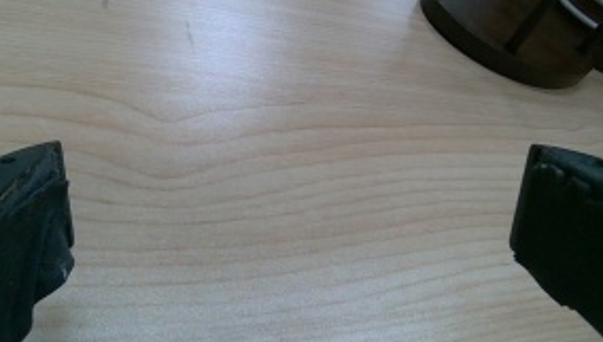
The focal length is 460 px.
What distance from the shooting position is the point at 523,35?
0.26m

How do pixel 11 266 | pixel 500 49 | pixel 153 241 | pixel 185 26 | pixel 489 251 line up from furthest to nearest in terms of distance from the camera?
pixel 500 49
pixel 185 26
pixel 489 251
pixel 153 241
pixel 11 266

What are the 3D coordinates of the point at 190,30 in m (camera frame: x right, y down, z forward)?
(-0.049, -0.061, 0.195)

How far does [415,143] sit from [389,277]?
0.230ft

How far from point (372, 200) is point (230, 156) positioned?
0.173ft

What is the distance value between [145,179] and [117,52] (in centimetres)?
6.3

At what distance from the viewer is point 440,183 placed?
188 millimetres

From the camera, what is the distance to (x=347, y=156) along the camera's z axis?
17.9 centimetres

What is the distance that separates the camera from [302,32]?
226 millimetres

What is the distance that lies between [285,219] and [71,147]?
0.07m

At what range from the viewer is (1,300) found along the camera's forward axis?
0.06m

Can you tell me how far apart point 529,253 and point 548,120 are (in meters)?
0.18

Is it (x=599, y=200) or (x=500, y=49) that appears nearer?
(x=599, y=200)

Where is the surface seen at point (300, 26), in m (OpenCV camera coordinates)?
(-0.001, -0.072, 0.230)

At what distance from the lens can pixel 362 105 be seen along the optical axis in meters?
0.20

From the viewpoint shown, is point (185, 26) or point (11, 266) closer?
point (11, 266)

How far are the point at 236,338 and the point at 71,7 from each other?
148 millimetres

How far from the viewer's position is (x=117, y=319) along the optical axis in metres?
0.11

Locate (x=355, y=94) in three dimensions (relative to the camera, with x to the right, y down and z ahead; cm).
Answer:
(2.3, -3.4, 20.7)

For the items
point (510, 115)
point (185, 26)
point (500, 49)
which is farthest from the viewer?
point (500, 49)

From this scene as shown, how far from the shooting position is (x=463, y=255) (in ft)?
0.55

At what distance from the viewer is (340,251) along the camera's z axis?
0.15 metres

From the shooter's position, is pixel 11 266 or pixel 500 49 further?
pixel 500 49
